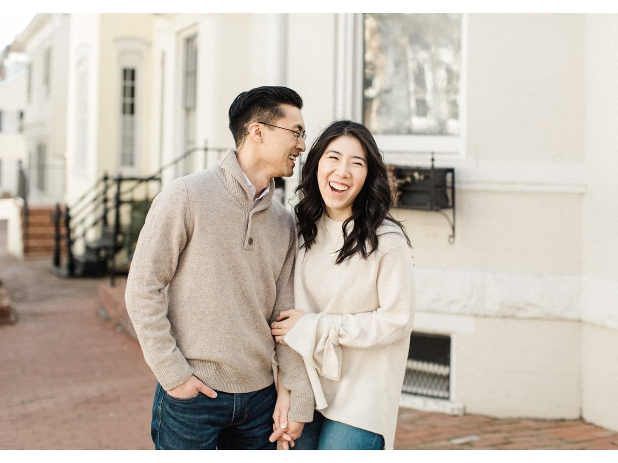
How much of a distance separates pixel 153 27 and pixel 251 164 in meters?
10.6

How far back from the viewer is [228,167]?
263 cm

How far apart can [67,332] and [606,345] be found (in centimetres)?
600

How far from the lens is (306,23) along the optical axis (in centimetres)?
600

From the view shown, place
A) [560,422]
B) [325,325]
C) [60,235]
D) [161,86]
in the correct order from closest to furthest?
[325,325] → [560,422] → [161,86] → [60,235]

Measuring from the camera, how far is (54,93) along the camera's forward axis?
828 inches

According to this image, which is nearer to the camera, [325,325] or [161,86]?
[325,325]

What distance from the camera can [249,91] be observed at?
2687mm

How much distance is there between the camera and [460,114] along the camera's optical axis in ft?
18.0

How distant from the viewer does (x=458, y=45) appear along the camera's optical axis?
18.4 feet

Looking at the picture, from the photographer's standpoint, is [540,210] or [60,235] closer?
[540,210]

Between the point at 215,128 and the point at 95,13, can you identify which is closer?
the point at 215,128

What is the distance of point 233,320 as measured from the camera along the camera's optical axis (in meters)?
2.53

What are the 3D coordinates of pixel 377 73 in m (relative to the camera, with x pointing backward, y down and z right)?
(-5.93, -1.35, 0.58)

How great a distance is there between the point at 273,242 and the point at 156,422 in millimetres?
810

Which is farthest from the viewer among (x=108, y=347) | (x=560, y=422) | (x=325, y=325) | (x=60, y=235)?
(x=60, y=235)

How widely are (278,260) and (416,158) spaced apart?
10.4 feet

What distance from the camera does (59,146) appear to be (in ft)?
70.1

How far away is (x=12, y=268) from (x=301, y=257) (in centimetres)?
1268

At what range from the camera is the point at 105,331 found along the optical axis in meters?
8.24

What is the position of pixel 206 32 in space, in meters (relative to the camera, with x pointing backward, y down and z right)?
(-8.34, -2.39, -1.23)

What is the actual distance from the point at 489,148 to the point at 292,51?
6.45ft

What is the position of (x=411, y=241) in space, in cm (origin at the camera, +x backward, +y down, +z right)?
(-549, 8, 81)
